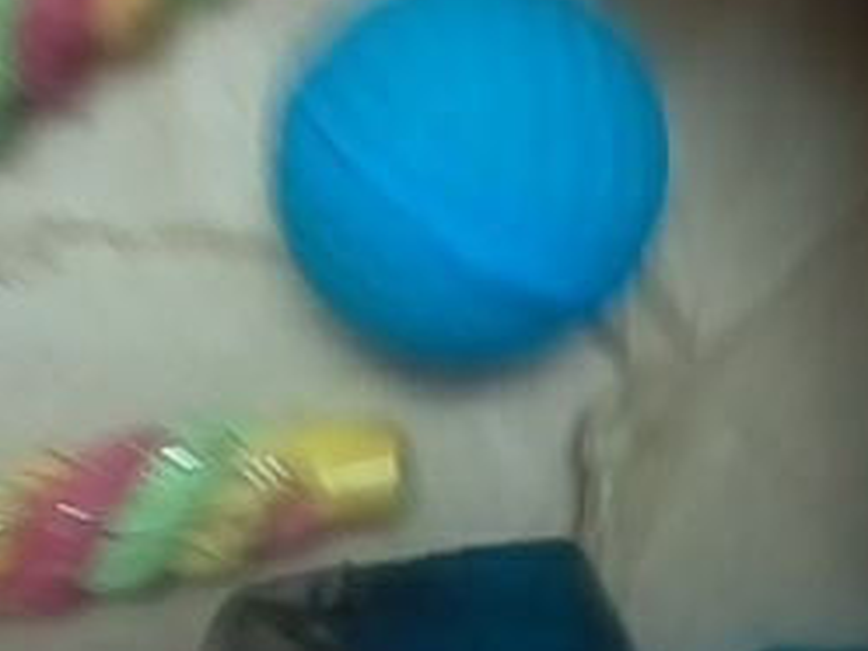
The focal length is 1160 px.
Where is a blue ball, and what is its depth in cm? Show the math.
Pixel: (470, 169)
Edge pixels: (338, 32), (608, 302)
Apparent size = sqrt((608 - 338)**2 + (302 - 32)**2) = 382 px
Physical size ~ 3.5 cm
Depth = focal length * physical size / apparent size = 1160 * 3.5 / 382 = 10.6 cm
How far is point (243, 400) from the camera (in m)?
0.14
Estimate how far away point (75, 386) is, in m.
0.14
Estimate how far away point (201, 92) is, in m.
0.14
